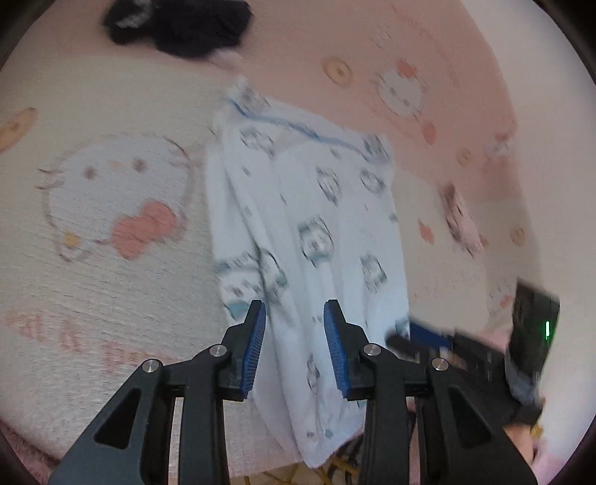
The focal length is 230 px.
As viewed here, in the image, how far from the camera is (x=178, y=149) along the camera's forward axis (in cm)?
16.8

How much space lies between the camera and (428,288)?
0.31m

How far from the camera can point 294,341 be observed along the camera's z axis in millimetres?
169

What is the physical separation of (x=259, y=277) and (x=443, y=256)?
1.248 feet

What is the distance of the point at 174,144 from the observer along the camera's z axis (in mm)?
167

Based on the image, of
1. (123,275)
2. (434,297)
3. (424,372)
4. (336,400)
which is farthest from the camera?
(434,297)

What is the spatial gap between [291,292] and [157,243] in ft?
0.36

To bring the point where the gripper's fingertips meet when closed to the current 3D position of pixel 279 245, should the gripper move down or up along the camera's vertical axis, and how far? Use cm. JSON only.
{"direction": "up", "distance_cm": 3.9}

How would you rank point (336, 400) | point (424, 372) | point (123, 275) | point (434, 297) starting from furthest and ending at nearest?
point (434, 297) → point (336, 400) → point (123, 275) → point (424, 372)

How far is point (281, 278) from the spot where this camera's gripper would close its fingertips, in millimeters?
52

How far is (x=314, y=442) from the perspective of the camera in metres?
0.15

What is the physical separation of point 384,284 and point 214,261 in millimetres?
186

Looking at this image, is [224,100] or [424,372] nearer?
[424,372]

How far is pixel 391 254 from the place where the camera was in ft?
0.90

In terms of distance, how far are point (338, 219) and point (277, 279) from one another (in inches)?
4.15

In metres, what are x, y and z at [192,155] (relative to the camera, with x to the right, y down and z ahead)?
(-0.091, -0.083, 0.174)

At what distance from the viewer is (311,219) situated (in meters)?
0.22

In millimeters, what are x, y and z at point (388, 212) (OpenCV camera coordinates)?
(128, -52, 300)

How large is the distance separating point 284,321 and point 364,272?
0.362ft

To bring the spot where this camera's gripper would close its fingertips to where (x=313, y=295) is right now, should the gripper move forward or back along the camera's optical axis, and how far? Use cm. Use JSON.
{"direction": "forward", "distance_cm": 6.5}

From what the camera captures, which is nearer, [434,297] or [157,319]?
[157,319]

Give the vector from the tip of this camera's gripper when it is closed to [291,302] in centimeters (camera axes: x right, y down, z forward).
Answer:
(-0.3, 0.7, 4.7)

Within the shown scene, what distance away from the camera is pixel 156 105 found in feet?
0.54

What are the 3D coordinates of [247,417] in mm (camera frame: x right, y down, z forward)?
(-37, 125, 135)

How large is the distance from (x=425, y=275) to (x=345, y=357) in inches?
11.82

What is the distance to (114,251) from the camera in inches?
4.81

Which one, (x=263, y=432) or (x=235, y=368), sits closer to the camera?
(x=235, y=368)
